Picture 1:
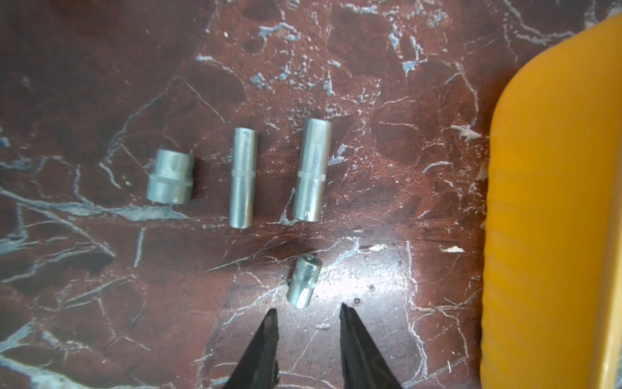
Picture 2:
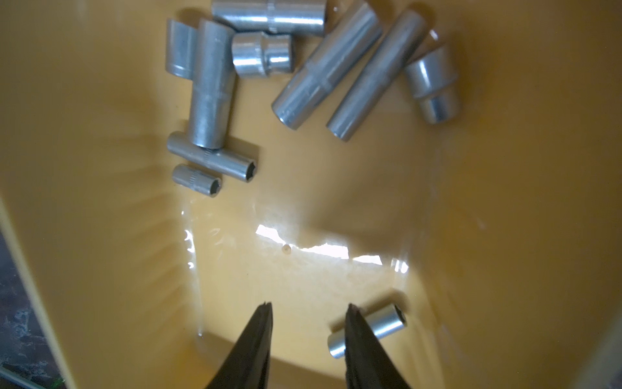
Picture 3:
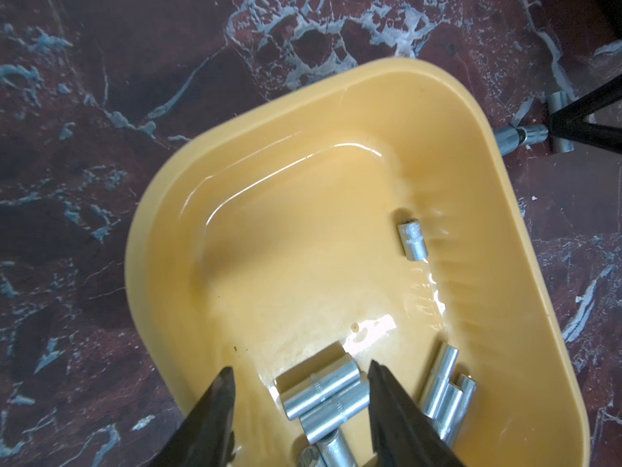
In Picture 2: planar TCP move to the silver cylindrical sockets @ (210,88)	left by 4.2cm, then up by 8.3cm
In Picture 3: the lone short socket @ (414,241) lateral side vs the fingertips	right
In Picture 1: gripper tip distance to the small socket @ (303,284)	2.2cm
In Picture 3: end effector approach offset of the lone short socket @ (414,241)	9.1cm
